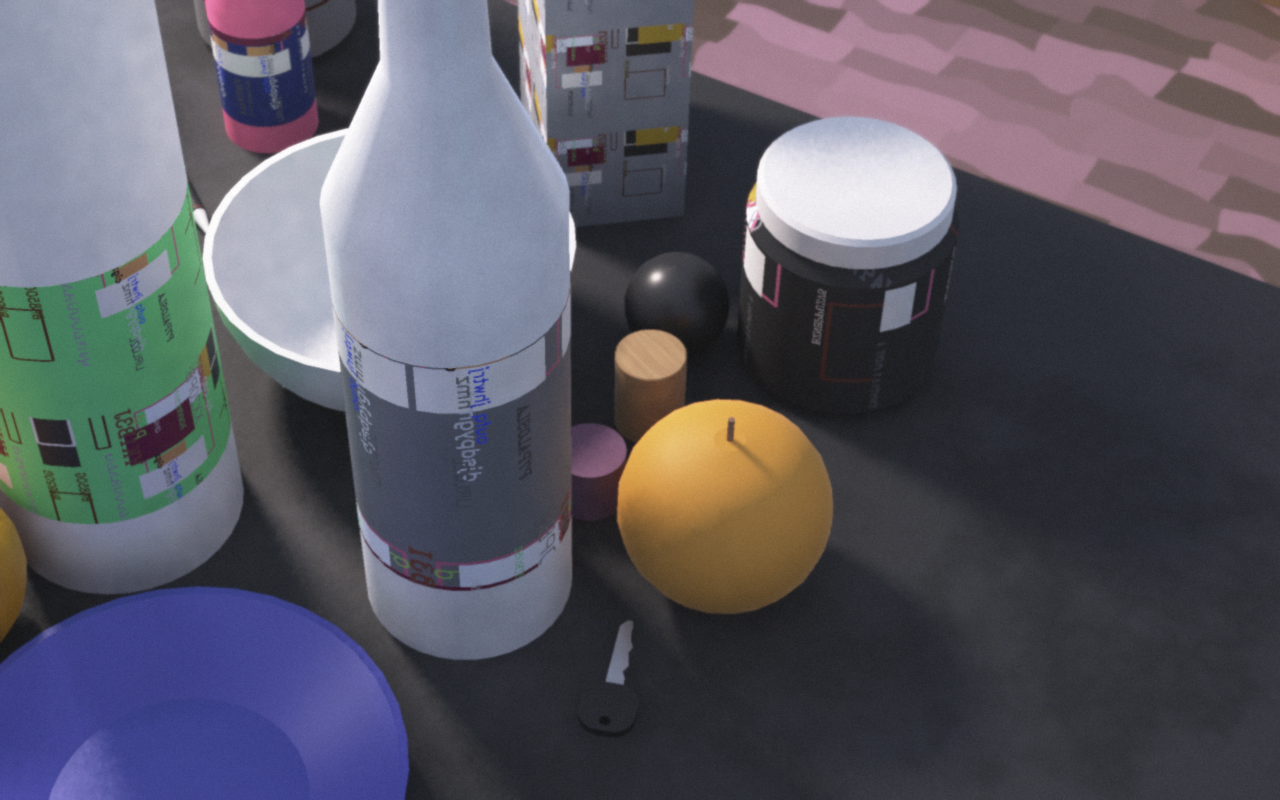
the depth at the jar seen at (846,264)?
A. 1378 mm
B. 425 mm
C. 236 mm
D. 765 mm

D

Camera distance of the key seen at (611,694)?
A. 726 mm
B. 457 mm

A

distance camera the ball seen at (678,300)
A. 815 mm
B. 4926 mm
C. 2705 mm
D. 1485 mm

A

I want the one farther from the camera, the spot at pixel (1081,7) or the cylinder seen at (648,381).
A. the cylinder seen at (648,381)
B. the spot at pixel (1081,7)

B

Quick sanity check: the spot at pixel (658,487) more than 460 mm out from the camera?
A. Yes
B. No

A

